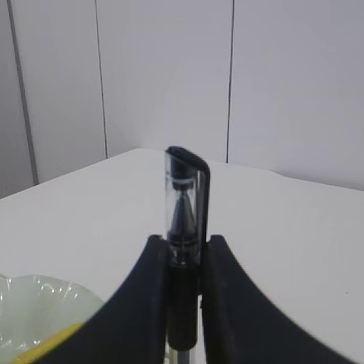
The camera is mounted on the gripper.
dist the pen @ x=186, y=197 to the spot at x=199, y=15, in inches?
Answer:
34.1
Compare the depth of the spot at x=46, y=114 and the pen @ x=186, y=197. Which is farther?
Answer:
spot at x=46, y=114
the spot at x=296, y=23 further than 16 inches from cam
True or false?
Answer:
true
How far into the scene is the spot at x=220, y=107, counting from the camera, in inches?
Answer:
36.2
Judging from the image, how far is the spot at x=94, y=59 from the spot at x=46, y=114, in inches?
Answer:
12.2
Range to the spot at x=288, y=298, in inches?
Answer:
18.1
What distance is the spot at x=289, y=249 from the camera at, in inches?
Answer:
22.3
